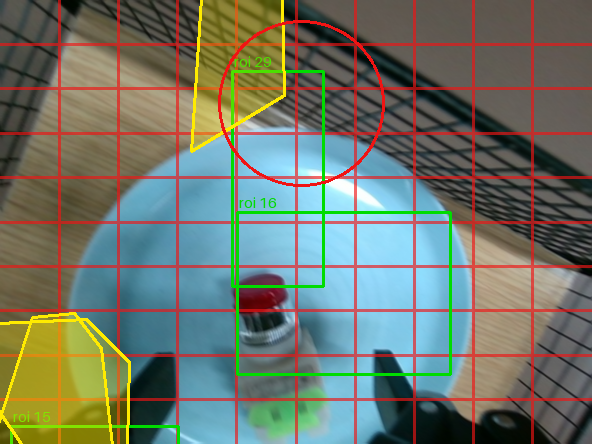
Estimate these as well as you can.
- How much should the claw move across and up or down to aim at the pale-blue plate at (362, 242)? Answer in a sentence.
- It needs 42 mm right and 53 mm up.
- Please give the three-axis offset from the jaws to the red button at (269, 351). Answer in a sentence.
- You'd move 3 mm left, 8 mm up and 6 mm back.
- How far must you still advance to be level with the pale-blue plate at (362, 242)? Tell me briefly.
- The pale-blue plate at (362, 242): 19 mm.
